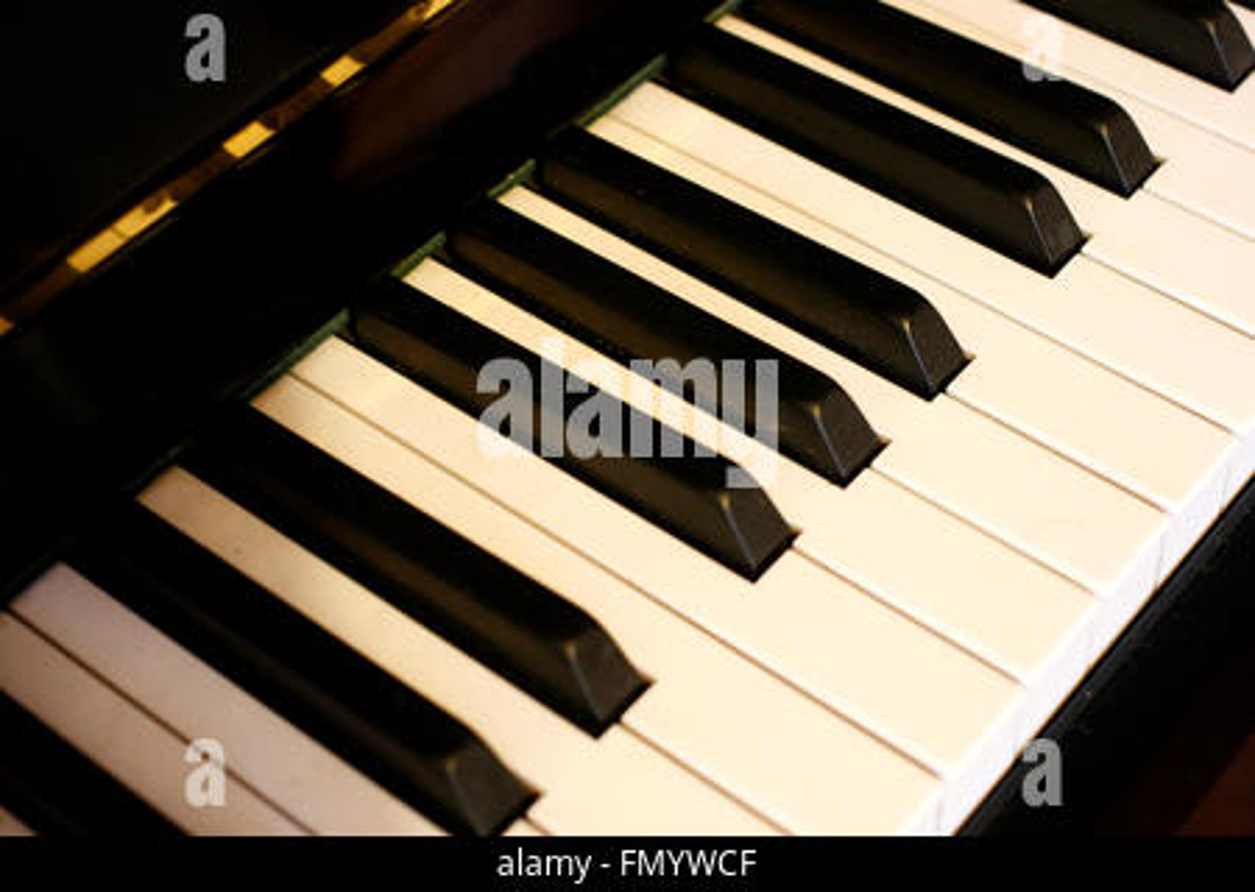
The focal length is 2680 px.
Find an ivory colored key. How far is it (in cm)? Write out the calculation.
Pixel: (720, 597)
Endpoints: (302, 363), (1010, 742)
Apparent size = √((1010 − 302)² + (742 − 363)²) = 803 px
Actual size ≈ 14.7 cm
Depth = focal length × actual size / apparent size = 2680 × 14.7 / 803 = 49.1 cm
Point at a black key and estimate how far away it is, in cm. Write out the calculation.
Pixel: (422, 567)
Endpoints: (210, 433), (628, 701)
Apparent size = √((628 − 210)² + (701 − 433)²) = 497 px
Actual size ≈ 9.1 cm
Depth = focal length × actual size / apparent size = 2680 × 9.1 / 497 = 49.1 cm
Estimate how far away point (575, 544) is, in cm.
50.1
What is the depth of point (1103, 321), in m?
0.542
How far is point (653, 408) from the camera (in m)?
0.521
